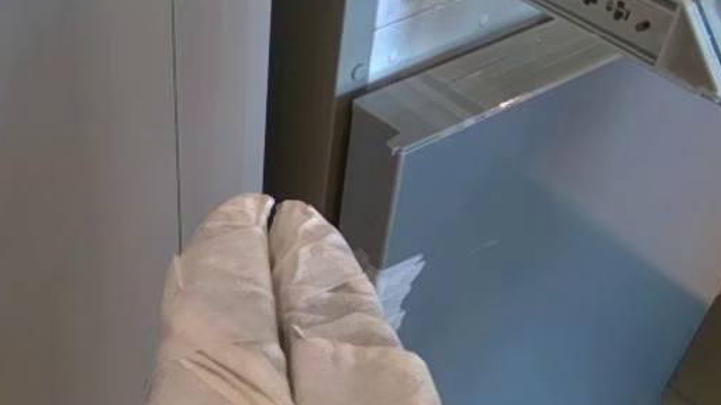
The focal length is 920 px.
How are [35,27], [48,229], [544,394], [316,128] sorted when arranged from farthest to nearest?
[544,394] > [316,128] > [48,229] > [35,27]

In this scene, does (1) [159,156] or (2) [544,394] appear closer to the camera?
(1) [159,156]

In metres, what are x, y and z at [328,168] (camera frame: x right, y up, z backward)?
(-0.024, 0.024, -0.625)

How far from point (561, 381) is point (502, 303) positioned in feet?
0.850

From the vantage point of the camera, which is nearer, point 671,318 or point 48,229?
point 48,229

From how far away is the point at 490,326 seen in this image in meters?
0.793

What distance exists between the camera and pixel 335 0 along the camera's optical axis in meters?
0.559

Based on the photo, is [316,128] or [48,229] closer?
[48,229]

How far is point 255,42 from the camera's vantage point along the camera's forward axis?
1.807 feet

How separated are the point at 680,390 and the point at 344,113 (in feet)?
3.442

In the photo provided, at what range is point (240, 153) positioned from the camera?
59.5 cm

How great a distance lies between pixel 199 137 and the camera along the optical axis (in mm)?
560

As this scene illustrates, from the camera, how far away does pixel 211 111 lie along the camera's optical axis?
55.5 cm

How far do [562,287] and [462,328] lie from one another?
0.127m

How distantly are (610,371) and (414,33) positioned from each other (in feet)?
2.005

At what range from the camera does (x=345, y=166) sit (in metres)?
0.638

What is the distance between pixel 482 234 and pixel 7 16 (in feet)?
1.234

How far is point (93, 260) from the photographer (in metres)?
0.559

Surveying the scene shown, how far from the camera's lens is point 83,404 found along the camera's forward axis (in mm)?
634

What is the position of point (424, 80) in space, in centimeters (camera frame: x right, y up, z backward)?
(3.7, 7.8, -61.6)

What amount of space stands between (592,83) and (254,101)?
23.2cm

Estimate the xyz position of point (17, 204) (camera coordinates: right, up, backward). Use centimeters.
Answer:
(-19.0, 0.1, -49.2)

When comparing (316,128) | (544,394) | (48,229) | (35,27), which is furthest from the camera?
(544,394)
